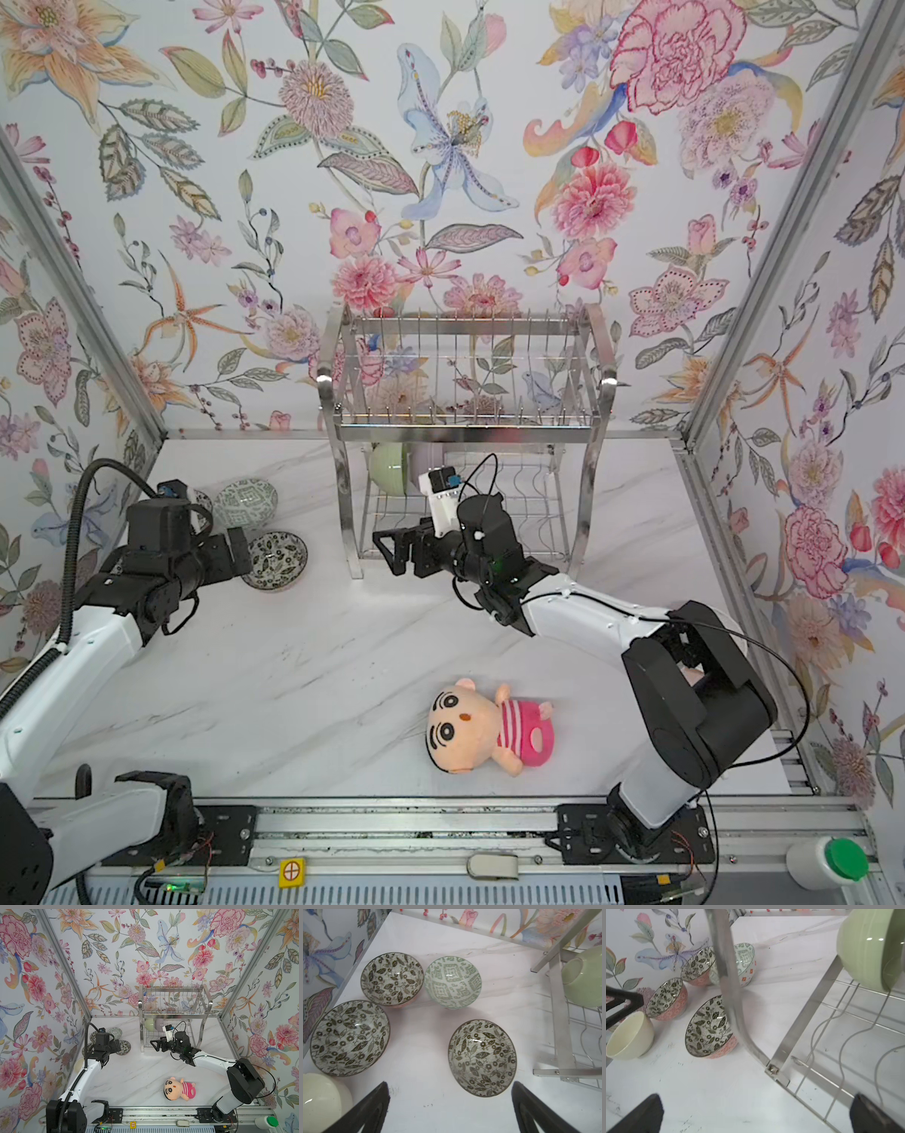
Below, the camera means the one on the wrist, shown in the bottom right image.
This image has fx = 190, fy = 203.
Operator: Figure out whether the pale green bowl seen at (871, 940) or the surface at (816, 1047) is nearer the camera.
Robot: pale green bowl seen at (871, 940)
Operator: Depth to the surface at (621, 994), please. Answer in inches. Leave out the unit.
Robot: 9.4
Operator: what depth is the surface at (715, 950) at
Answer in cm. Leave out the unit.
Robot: 14.9
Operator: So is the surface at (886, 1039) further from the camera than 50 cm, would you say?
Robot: nope
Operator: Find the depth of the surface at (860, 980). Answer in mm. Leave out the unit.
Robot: 225
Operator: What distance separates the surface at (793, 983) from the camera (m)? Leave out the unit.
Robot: 0.377
